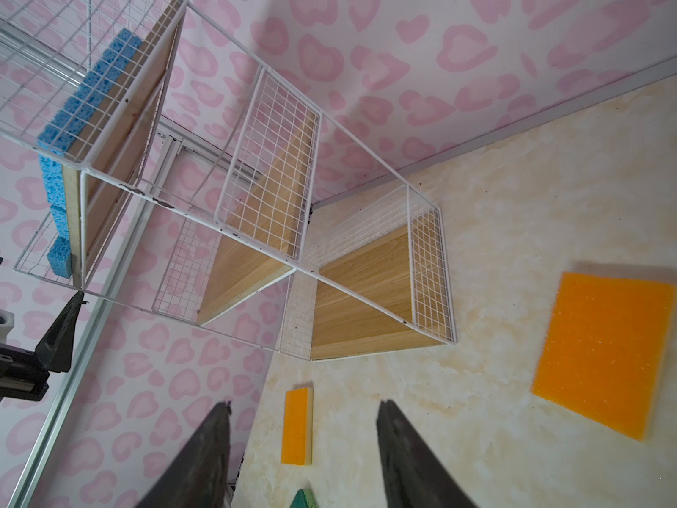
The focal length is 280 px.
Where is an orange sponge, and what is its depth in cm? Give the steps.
Position in the image: (601, 357)
Edge pixels: (586, 416), (622, 278)
Apparent size = √((622 − 586)² + (416 − 278)²) = 143 px
Real size ≈ 11.2 cm
Depth = focal length × real size / apparent size = 280 × 11.2 / 143 = 21.9 cm
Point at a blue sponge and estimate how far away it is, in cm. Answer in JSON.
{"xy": [60, 251], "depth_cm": 27.9}
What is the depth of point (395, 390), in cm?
40.3
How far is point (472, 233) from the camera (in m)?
0.39
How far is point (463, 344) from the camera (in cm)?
34.9
